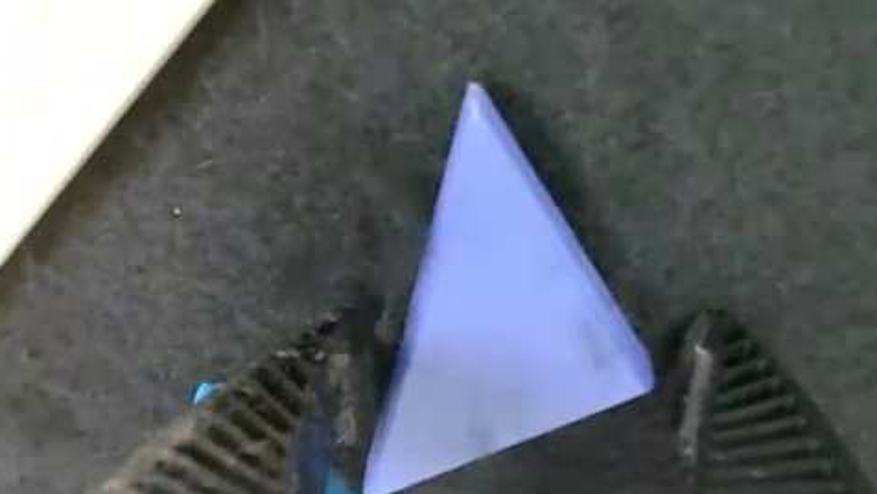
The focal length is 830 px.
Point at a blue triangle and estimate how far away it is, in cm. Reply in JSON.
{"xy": [520, 347], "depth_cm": 11.8}
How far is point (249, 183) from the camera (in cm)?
11.4
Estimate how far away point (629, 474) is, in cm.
13.5
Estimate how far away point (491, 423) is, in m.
0.124
